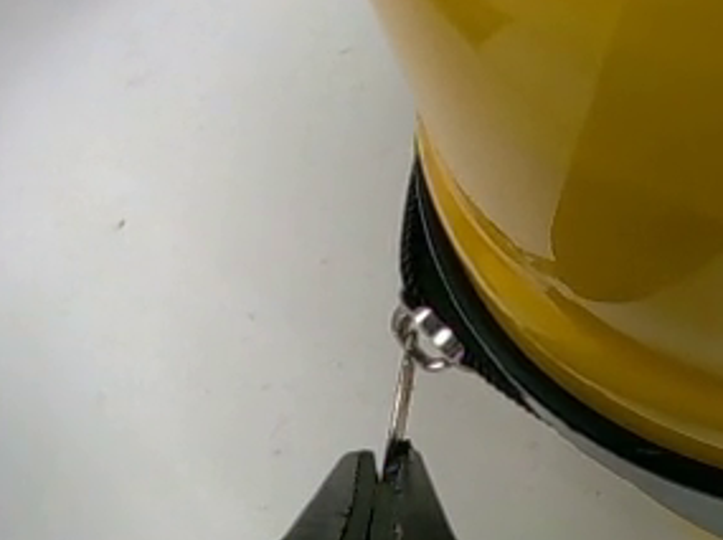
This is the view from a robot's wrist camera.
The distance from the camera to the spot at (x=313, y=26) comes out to 358 millimetres.
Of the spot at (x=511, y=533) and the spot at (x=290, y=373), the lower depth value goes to the spot at (x=511, y=533).
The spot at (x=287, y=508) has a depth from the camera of 278 millimetres.
